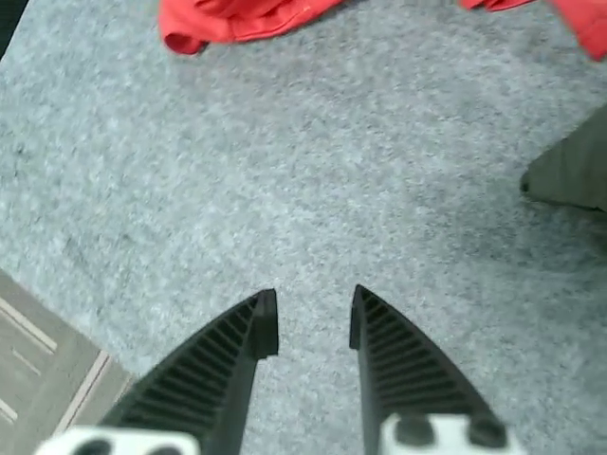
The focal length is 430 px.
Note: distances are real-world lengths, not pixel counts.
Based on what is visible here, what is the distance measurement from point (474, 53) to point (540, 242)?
110mm

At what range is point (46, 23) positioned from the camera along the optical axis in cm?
31.2

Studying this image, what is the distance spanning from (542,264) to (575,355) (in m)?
0.051

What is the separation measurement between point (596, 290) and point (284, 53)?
223 mm

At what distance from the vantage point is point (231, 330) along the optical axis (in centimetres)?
11.0

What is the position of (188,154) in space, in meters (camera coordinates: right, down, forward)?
(-0.075, -0.049, 0.284)

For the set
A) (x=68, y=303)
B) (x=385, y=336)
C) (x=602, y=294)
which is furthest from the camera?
(x=68, y=303)

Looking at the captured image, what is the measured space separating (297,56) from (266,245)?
0.119m

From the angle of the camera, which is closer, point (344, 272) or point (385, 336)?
point (385, 336)

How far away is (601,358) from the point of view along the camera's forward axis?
0.741ft

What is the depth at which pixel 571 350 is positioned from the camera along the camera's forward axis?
0.229 m

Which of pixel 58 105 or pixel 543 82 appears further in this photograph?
pixel 58 105

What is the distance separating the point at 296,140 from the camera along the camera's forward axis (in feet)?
0.873

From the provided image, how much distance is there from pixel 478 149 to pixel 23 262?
32.0 centimetres

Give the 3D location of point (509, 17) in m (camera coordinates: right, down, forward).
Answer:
(0.114, -0.116, 0.236)

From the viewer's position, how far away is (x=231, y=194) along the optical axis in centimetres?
27.6

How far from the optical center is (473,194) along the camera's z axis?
0.241m

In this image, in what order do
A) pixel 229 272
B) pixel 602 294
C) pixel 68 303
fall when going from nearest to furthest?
pixel 602 294 → pixel 229 272 → pixel 68 303

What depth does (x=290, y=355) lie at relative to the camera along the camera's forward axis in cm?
26.7

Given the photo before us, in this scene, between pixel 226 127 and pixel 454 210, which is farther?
pixel 226 127

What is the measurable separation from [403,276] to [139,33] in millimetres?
237

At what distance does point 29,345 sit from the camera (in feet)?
3.642

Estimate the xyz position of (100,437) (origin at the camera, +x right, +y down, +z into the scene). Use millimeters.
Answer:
(-34, 35, 72)
